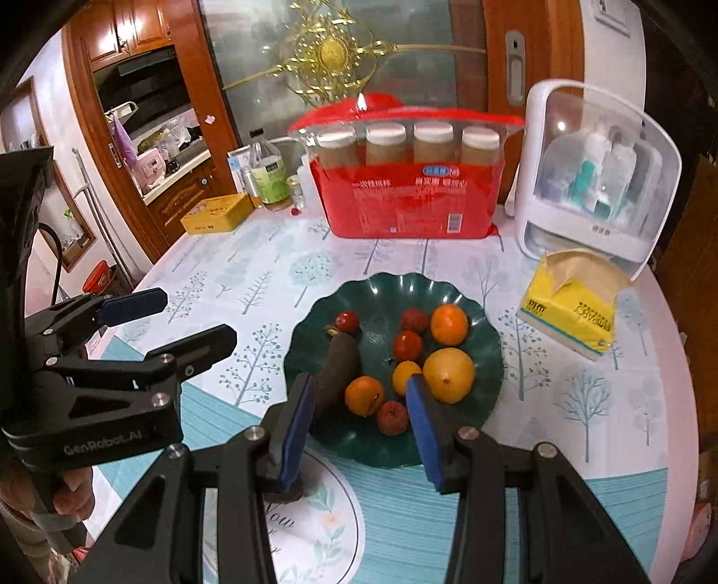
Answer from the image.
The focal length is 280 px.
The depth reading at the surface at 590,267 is 23 centimeters.
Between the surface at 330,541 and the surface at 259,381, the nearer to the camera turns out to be the surface at 330,541.
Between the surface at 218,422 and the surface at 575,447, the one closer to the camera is the surface at 575,447.
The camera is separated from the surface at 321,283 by 41 centimeters.
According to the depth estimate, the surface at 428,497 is 21 centimeters from the camera.
